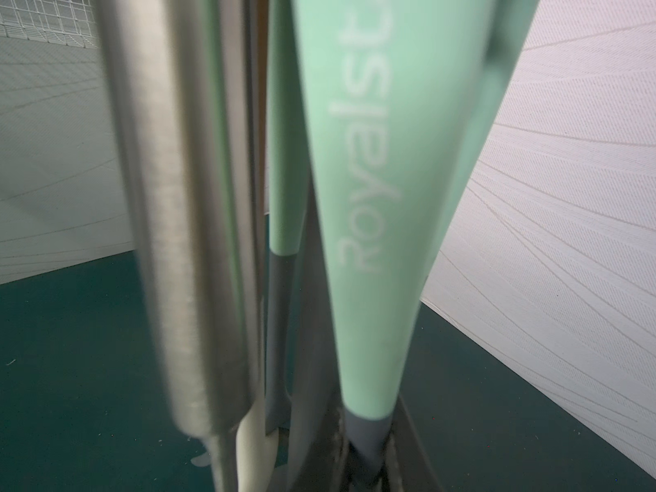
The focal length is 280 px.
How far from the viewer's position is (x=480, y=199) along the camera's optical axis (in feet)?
1.36

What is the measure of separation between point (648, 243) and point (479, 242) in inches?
7.79

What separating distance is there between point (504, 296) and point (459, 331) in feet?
0.38

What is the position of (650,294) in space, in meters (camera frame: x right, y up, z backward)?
(0.392, -0.056, -0.291)

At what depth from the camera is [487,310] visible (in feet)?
1.50

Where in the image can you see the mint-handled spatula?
[383, 213]

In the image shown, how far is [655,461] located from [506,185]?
38.9cm

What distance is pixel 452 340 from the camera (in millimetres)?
485

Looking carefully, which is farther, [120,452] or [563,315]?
[563,315]

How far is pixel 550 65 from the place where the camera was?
1.012ft

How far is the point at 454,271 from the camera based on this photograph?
0.48m

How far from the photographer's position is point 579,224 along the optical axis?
326mm

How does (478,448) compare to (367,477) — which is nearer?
(367,477)

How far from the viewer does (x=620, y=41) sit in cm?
25.9

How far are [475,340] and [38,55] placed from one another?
0.77 meters

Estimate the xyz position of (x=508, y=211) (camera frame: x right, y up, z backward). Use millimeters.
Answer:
(274, 49, -388)

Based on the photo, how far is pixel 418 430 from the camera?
1.165 ft

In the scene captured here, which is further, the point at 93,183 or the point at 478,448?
the point at 93,183
